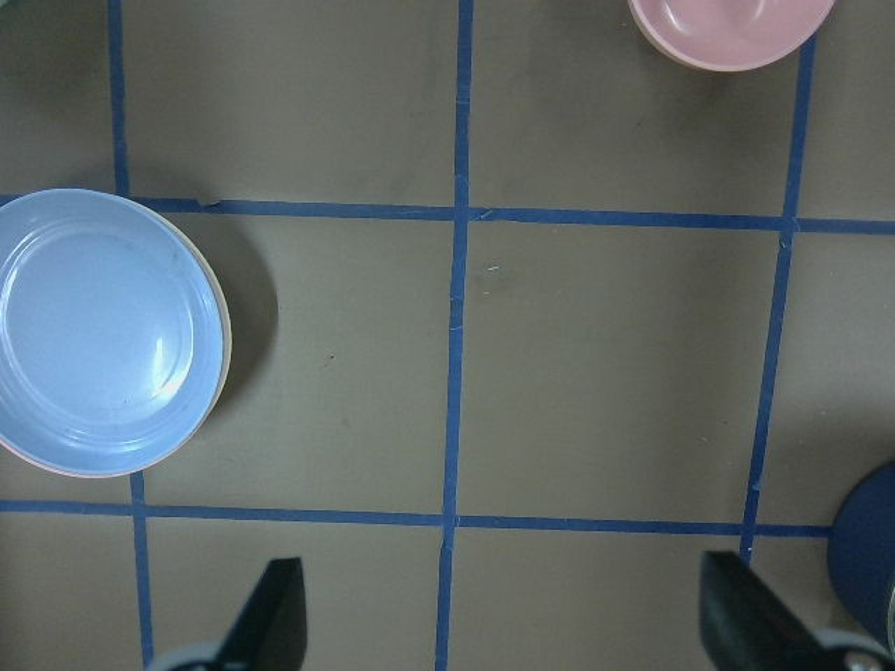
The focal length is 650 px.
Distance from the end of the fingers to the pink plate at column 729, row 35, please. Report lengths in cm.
41.9 cm
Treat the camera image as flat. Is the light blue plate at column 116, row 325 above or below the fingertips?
above
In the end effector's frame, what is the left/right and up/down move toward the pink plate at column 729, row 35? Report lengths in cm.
right by 17.5 cm, then up by 22.8 cm
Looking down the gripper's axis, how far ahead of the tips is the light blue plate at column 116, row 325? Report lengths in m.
0.324 m
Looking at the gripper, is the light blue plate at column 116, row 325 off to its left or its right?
left
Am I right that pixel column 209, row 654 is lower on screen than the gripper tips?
yes
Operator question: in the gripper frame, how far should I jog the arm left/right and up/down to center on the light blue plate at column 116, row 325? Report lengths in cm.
left by 25.9 cm, then up by 3.0 cm
